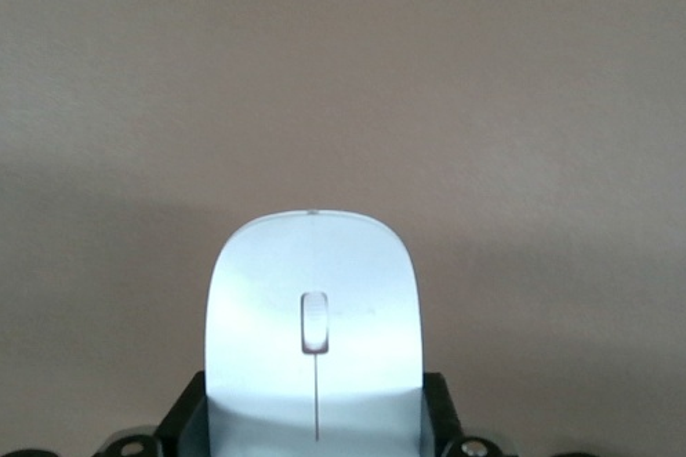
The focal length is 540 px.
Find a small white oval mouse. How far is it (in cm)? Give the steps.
Location: (312, 361)
Edges: (206, 376), (421, 376)
Size in pixels = 421 - 206 = 215 px
Real size ≈ 5.5 cm
Depth = focal length · real size / size in pixels = 540 · 5.5 / 215 = 13.8 cm
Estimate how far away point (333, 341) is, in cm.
13.6
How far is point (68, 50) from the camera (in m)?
0.270
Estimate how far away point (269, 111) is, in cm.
28.2
